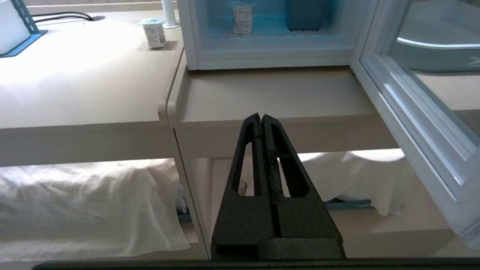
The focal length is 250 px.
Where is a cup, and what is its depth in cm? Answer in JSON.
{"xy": [154, 33], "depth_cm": 61.2}
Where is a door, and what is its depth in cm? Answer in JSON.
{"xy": [413, 123], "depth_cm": 31.0}
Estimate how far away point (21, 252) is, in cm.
74.2
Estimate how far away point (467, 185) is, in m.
0.23
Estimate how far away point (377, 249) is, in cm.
86.2
